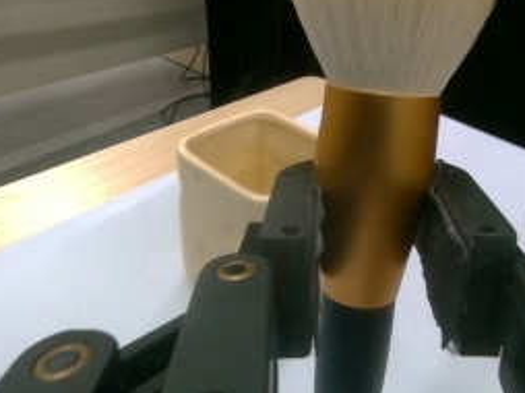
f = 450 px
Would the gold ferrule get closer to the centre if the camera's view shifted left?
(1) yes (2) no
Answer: (2)
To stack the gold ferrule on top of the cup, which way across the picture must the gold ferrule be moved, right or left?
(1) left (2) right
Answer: (1)
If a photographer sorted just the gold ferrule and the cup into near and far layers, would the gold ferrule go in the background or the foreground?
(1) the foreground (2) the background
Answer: (1)
